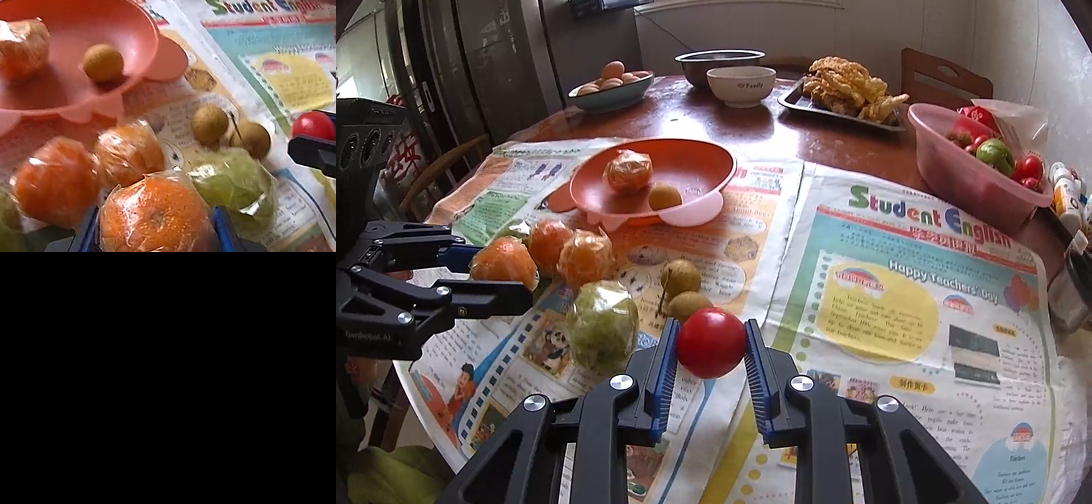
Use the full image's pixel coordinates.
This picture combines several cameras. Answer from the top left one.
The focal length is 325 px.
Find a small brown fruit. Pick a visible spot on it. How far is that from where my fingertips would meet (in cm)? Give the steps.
Where the fingertips would meet: pixel (154, 225), depth ≈ 13.1 cm
Small brown fruit: pixel (104, 62), depth ≈ 20.3 cm
Forward = object depth − fingertip depth = 20.3 − 13.1 = 7.2 cm
Right of the fingertips ≈ -3.2 cm
Down from the fingertips ≈ -8.5 cm
Total distance = √(forward² + right² + down²) = √(7.2² + (-3.2)² + (-8.5)²) = 11.6 cm
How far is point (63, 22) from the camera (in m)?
0.243
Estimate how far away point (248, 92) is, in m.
0.248
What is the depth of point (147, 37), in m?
0.229
